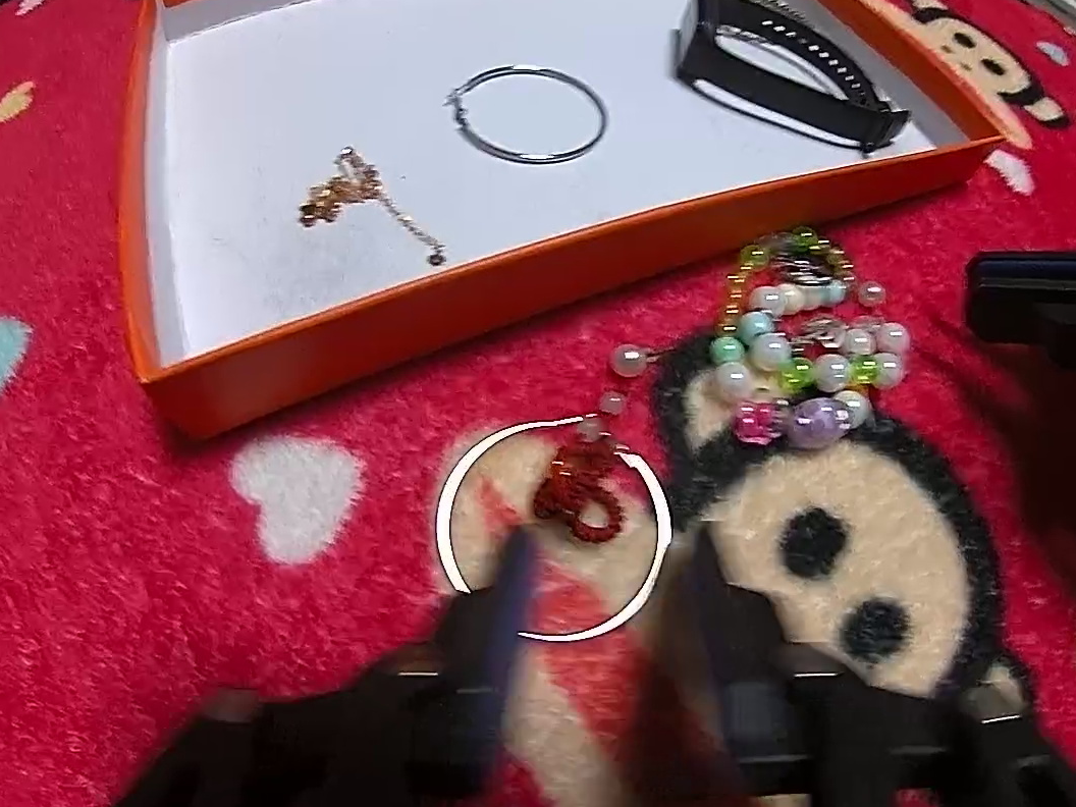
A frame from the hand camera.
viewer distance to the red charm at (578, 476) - 133 millimetres.
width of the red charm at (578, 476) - 17 millimetres.
